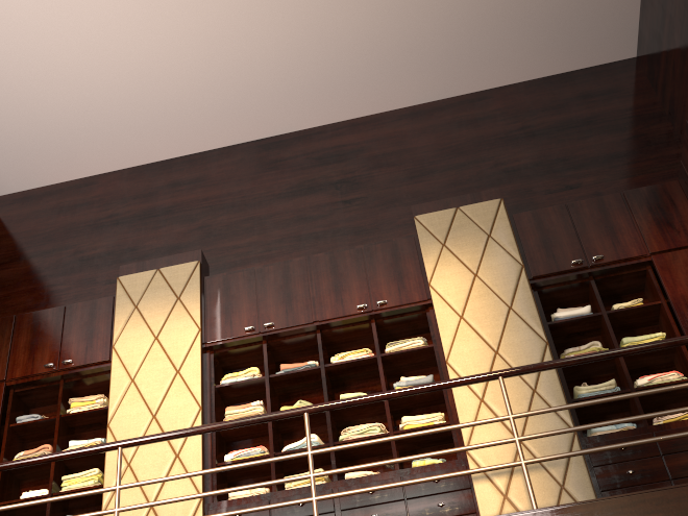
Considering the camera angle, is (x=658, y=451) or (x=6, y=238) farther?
(x=6, y=238)

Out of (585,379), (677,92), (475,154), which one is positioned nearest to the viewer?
(585,379)

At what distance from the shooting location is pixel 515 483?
195 inches

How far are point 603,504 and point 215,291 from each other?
120 inches

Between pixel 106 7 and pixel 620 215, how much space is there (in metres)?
3.79

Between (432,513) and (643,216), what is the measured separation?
2.37 m

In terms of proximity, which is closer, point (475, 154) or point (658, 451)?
point (658, 451)

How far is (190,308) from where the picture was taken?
20.0 ft

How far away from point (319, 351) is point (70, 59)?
2.93 metres

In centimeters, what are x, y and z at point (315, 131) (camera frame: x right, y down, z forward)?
(-23, -103, 750)

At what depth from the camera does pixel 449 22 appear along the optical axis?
272 inches

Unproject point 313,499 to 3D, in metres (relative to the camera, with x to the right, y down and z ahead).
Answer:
(-0.14, 1.12, 4.32)

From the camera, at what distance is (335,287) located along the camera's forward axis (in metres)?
6.06

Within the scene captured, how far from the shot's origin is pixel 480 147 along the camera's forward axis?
7052 millimetres

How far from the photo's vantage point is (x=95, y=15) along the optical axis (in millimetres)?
6483

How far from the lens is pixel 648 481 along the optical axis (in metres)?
4.90

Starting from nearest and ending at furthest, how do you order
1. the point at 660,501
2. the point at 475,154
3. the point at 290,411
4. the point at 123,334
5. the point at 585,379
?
the point at 660,501, the point at 290,411, the point at 585,379, the point at 123,334, the point at 475,154

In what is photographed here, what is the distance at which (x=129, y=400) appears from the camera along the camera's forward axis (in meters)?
5.71

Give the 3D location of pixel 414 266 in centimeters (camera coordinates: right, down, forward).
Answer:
(46, 5, 605)

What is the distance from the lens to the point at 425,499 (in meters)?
5.04

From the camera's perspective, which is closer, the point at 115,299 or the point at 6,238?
the point at 115,299

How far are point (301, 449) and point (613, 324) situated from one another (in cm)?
206

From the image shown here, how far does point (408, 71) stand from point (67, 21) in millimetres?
2589
